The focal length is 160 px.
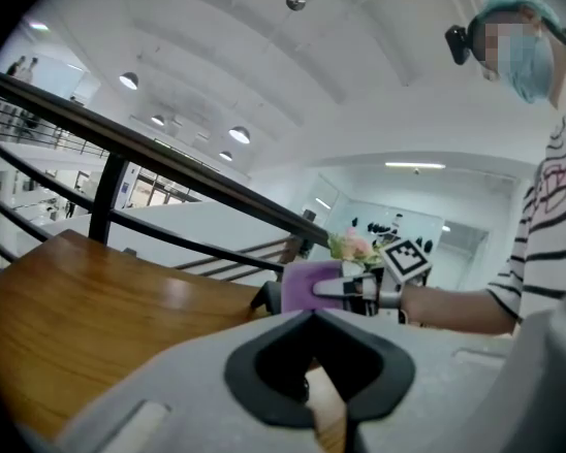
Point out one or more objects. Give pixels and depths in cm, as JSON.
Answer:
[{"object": "cloth", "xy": [307, 286], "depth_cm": 28.5}]

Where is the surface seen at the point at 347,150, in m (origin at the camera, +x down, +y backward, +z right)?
(-1.219, -2.181, 0.976)

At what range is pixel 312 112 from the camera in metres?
3.658

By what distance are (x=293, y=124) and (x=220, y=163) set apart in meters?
3.186

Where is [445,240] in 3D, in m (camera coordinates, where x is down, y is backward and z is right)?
(0.334, -2.770, 4.224)

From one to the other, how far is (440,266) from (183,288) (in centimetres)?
502.6

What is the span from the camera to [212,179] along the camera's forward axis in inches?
19.58

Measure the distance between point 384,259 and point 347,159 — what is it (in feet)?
8.205

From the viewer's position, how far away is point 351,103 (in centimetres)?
256.9

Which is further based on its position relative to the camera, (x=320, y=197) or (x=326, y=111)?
(x=320, y=197)

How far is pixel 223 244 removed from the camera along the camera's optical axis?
6.465 feet

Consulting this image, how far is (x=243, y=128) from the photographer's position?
3.635 metres

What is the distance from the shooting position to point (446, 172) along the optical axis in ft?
7.853

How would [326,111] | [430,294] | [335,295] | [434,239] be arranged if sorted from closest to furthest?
[430,294] → [335,295] → [434,239] → [326,111]

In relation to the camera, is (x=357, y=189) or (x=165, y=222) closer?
(x=165, y=222)

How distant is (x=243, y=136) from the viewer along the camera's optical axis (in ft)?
12.122

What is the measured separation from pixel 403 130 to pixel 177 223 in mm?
2958

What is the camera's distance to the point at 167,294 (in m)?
0.354
